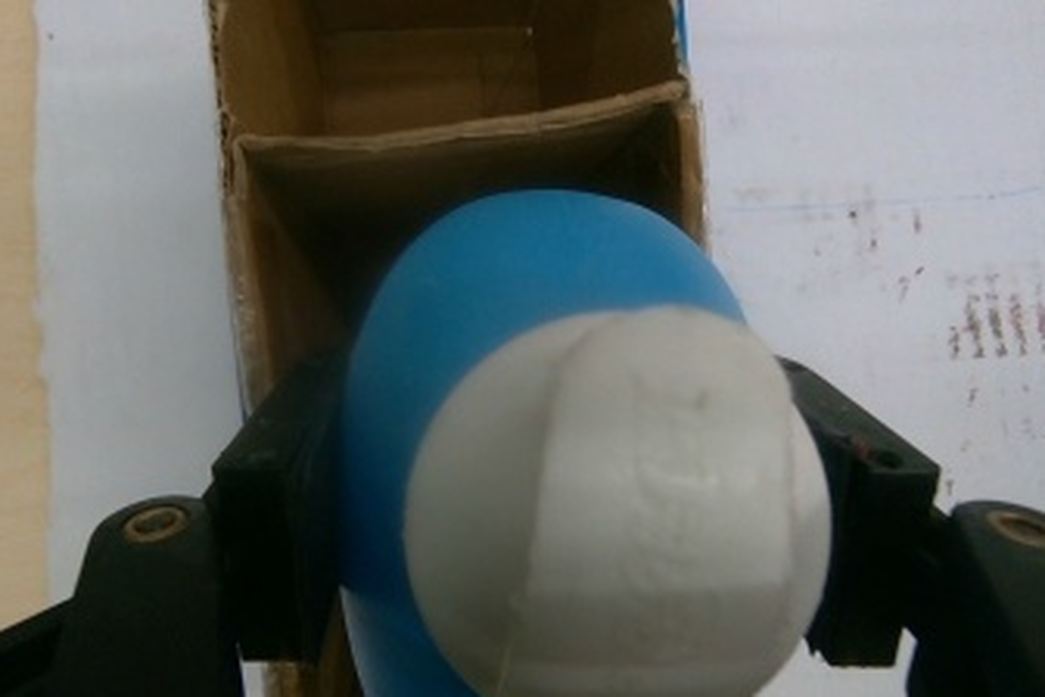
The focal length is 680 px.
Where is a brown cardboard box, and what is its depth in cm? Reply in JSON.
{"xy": [427, 91], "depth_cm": 30.2}
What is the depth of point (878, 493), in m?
0.07
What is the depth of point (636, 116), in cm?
15.0
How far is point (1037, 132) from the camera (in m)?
0.32
